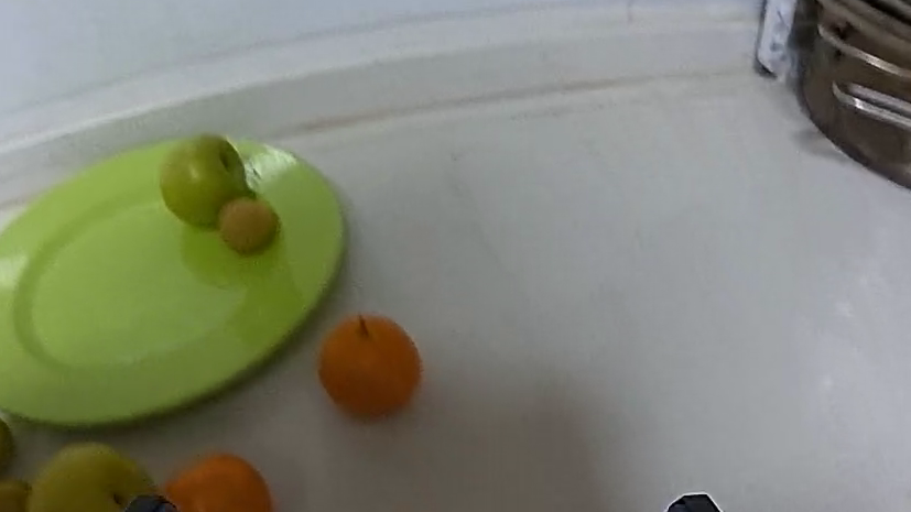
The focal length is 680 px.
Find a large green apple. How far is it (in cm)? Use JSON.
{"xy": [201, 175], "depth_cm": 34.6}
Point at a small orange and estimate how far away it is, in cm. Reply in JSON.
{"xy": [219, 493], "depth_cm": 21.8}
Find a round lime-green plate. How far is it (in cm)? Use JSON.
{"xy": [102, 309], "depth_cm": 33.1}
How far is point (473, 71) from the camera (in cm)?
45.5
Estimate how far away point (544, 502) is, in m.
0.251
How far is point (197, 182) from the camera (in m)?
0.346
